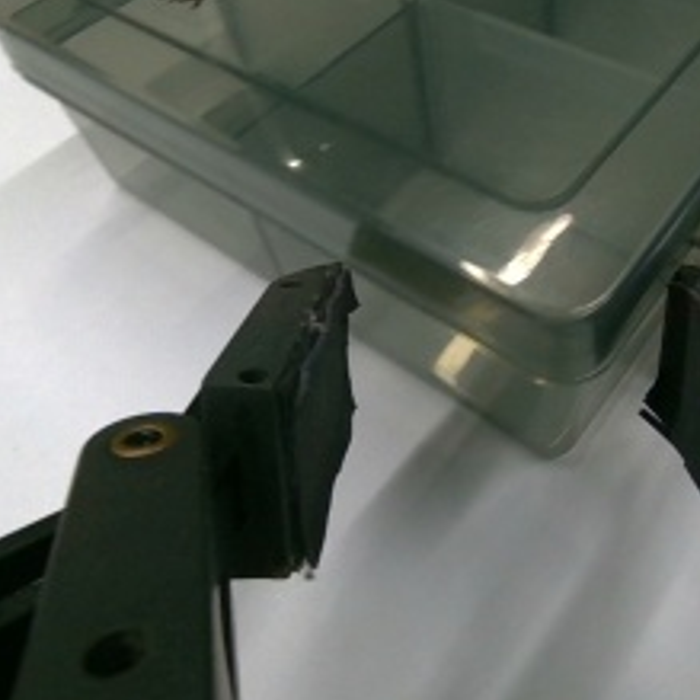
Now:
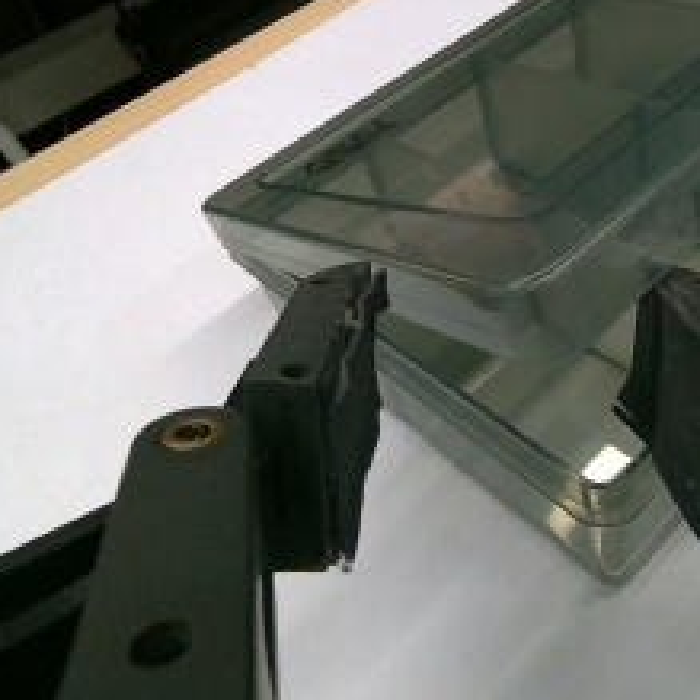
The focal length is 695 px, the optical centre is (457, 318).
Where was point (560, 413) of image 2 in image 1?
hidden
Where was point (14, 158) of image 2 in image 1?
out of view
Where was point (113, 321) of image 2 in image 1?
out of view
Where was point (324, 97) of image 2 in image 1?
out of view
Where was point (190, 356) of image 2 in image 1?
out of view
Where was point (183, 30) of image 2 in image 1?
out of view
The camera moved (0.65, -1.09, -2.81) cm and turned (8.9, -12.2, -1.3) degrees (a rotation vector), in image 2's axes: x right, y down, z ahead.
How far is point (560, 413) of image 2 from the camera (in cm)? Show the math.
In image 1: hidden, so can't triangulate
Depth by eye ≈ 16.8 cm
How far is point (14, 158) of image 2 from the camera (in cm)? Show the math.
In image 1: out of view, so can't triangulate
Depth by eye ≈ 141.4 cm
